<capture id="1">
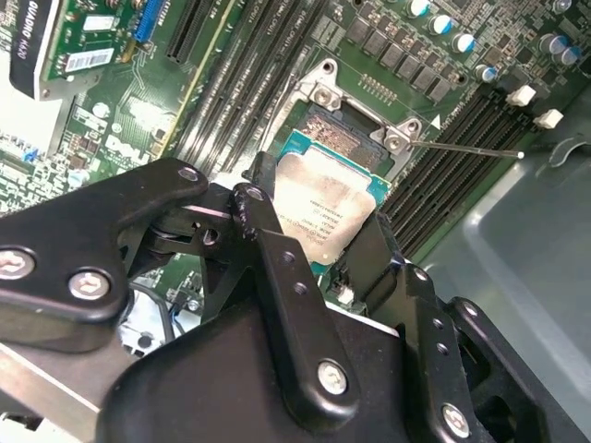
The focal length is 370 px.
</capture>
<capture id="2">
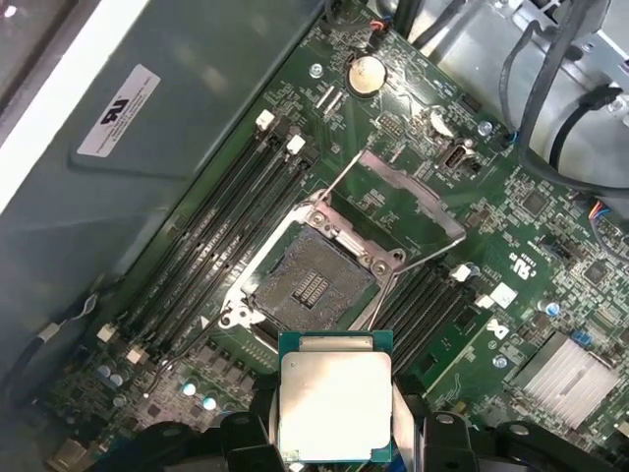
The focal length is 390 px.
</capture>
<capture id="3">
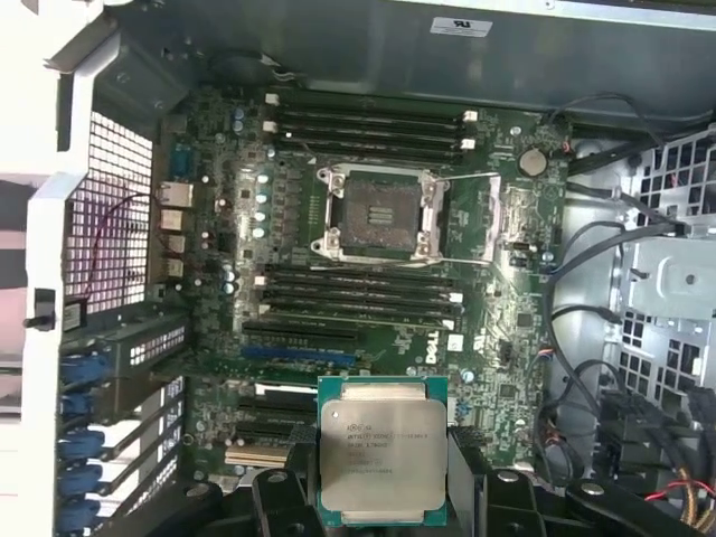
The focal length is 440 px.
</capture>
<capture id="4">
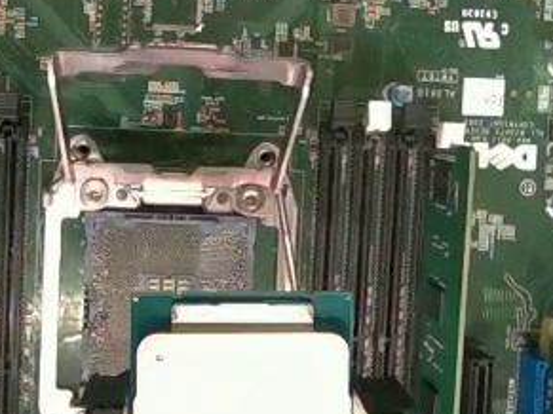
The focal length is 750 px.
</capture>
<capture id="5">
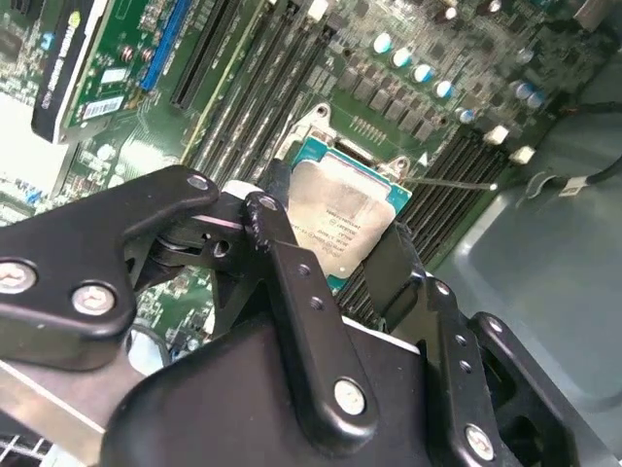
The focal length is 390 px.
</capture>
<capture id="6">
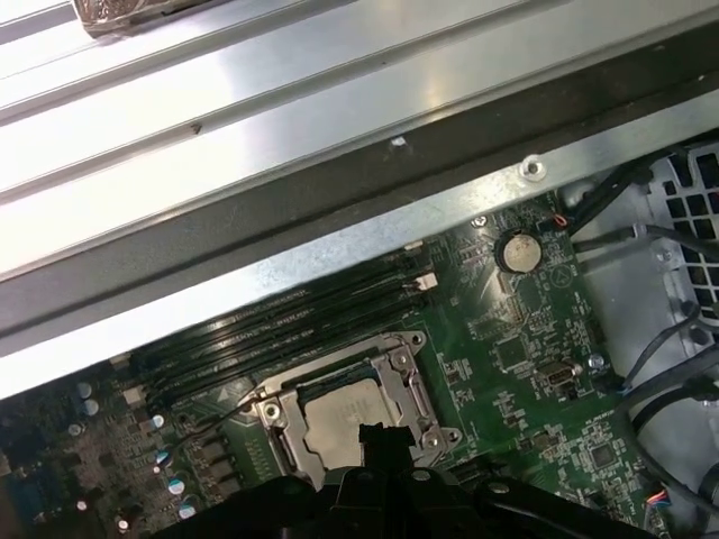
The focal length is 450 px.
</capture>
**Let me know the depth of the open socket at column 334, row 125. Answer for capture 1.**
Around 0.199m.

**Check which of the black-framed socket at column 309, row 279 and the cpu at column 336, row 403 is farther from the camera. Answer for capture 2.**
The black-framed socket.

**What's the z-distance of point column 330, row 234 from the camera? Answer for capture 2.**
Around 0.228m.

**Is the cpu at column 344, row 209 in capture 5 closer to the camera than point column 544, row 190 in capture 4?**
Yes.

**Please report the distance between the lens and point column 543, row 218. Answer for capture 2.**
Around 0.232m.

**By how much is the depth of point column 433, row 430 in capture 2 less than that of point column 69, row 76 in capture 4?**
0.121m.

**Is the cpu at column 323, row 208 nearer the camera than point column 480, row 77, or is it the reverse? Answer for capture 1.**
The cpu at column 323, row 208.

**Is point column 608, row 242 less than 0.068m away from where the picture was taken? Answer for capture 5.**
No.

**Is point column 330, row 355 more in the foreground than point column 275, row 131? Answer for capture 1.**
Yes.

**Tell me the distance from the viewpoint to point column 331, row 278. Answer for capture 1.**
Around 0.242m.

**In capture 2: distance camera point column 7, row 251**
Around 0.112m.

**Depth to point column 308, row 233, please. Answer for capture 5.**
Around 0.146m.

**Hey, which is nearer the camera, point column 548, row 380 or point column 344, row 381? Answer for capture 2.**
Point column 344, row 381.

